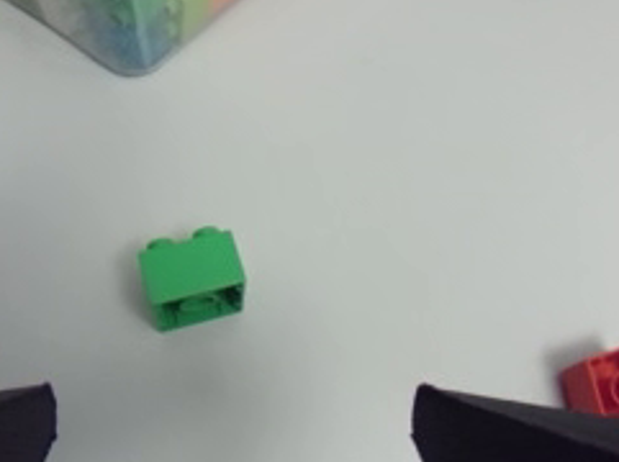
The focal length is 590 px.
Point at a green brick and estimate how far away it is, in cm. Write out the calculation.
Pixel: (191, 281)
Opposite edges: (142, 290), (242, 265)
Span in the image = √((242 - 142)² + (290 - 265)²) = 103 px
Real span ≈ 3.3 cm
Distance = focal length × real span / span in the image = 590 × 3.3 / 103 = 18.9 cm
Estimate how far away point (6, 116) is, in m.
0.248
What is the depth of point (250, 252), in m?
0.224
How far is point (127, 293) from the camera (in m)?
0.215
